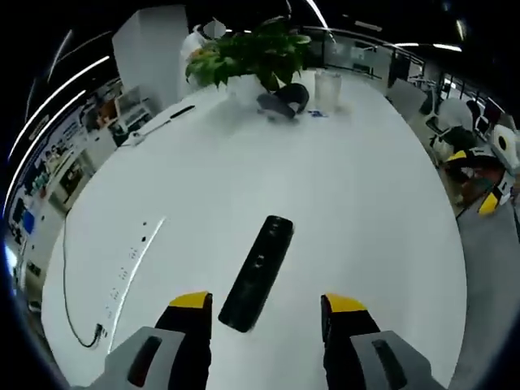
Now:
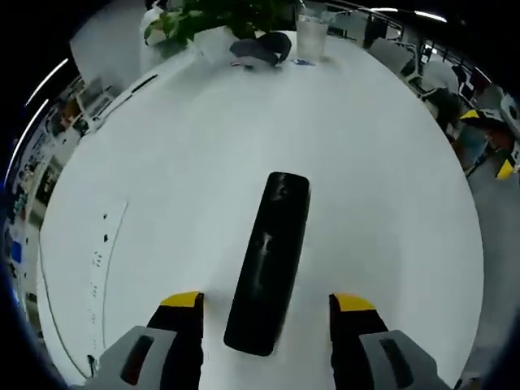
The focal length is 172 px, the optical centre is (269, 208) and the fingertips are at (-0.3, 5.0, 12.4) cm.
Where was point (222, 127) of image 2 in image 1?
[244, 170]
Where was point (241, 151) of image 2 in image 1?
[256, 191]
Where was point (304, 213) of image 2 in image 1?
[286, 244]
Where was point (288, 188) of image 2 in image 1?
[277, 226]
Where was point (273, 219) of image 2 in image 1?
[265, 246]
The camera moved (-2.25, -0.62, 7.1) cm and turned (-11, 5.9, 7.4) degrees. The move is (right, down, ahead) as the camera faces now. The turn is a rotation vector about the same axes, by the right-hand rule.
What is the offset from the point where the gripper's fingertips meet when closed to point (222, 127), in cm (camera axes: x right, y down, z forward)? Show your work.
Match in image 1: (244, 170)
Lens distortion: too large to triangulate
Depth by eye: about 20.8 cm
Right of the camera: about -6.3 cm
Down from the camera: about -11.0 cm
From the fingertips = (right, down, depth) - fingertips = (-6.3, -11.0, 20.8) - (-0.3, 5.0, 12.4) = (-6.0, -16.0, 8.4) cm
Between the fingers? no
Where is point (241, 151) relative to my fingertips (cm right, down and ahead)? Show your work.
Match in image 1: (256, 191)
Lens distortion: small
Without the rotation = (256, 191) rotated by (11, -5.9, -7.4) degrees = (233, 159)
Disparity in x = 233 - 241 = -8 px, too small to triangulate
Depth by eye: about 18.8 cm
Right of the camera: about -3.1 cm
Down from the camera: about -6.6 cm
From the fingertips = (right, down, depth) - fingertips = (-3.1, -6.6, 18.8) - (-0.3, 5.0, 12.4) = (-2.8, -11.6, 6.4) cm
Between the fingers? no
